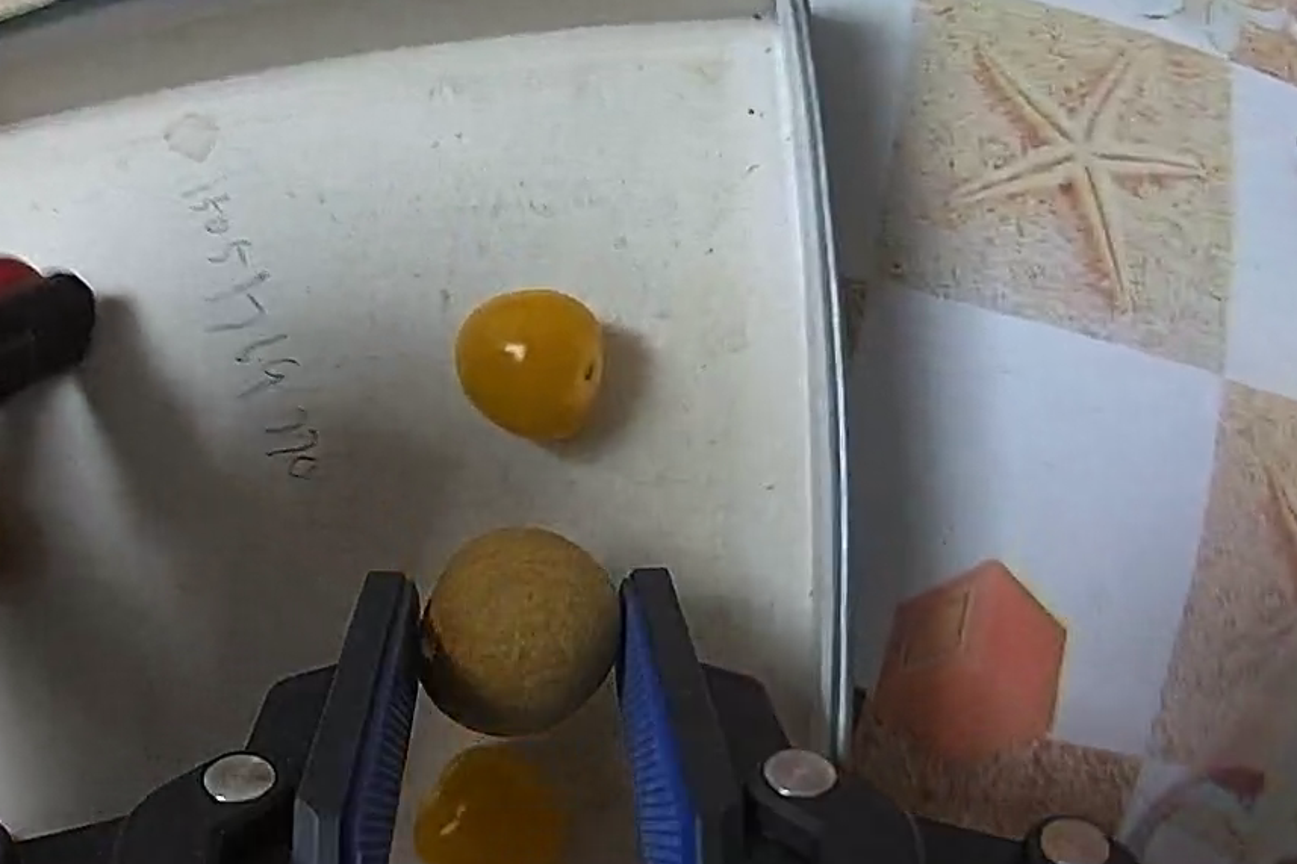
Width-wise, the yellow tomato comes in at 2 cm.
The distance of the brown longan seen at (518, 649) from the yellow tomato seen at (531, 365) is about 4 cm.
The range from the camera to the brown longan is 10 cm.
